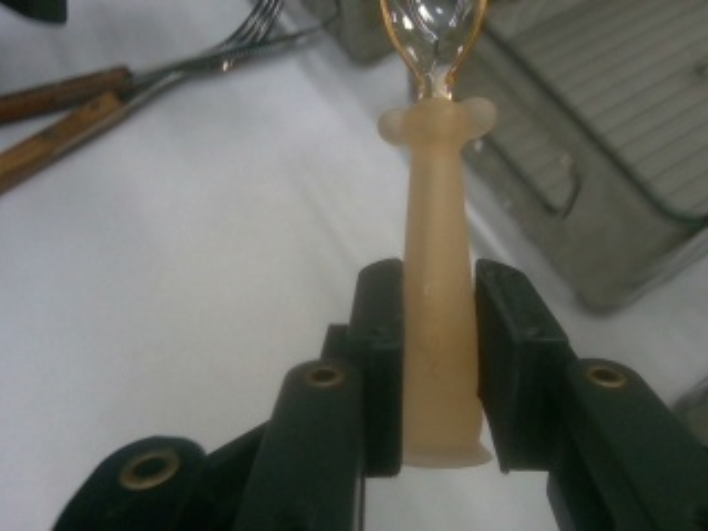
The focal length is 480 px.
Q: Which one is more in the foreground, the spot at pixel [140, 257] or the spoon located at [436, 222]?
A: Should be the spoon located at [436, 222].
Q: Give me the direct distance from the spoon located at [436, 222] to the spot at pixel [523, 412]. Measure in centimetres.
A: Just about 3.6 centimetres.
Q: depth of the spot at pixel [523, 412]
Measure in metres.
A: About 0.071 metres.
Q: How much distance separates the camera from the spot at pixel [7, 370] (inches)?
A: It's roughly 8.4 inches from the lens.
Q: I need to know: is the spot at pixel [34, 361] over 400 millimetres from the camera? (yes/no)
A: no
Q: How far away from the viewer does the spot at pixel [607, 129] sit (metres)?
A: It's 0.219 metres away.
